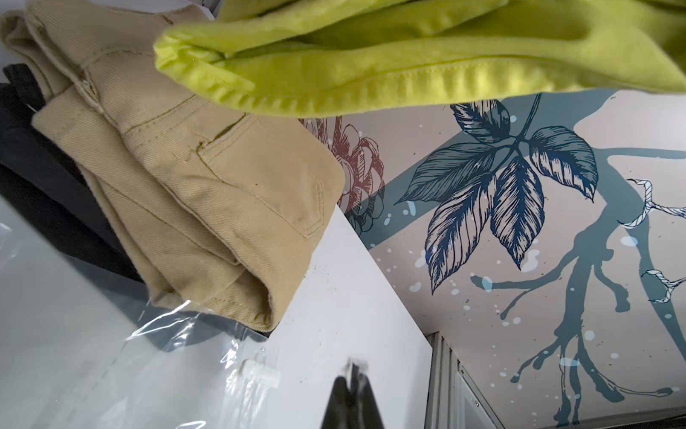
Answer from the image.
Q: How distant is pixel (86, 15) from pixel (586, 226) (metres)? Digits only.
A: 0.619
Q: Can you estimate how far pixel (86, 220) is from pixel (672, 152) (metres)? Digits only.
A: 0.654
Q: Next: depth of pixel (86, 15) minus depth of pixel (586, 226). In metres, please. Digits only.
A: -0.255
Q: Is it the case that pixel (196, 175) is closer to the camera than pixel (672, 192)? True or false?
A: True
